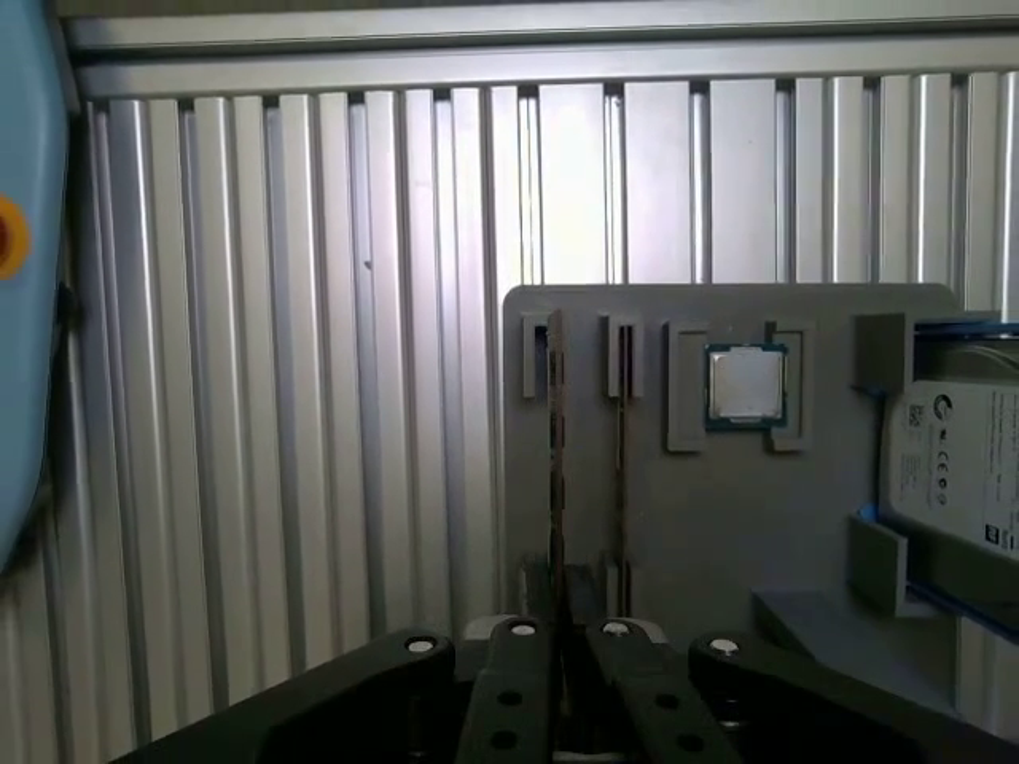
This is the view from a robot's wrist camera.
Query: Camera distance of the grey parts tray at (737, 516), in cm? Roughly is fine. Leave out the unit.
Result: 29
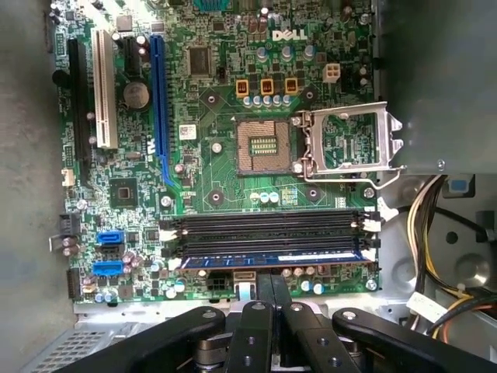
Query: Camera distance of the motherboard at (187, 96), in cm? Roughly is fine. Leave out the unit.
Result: 24
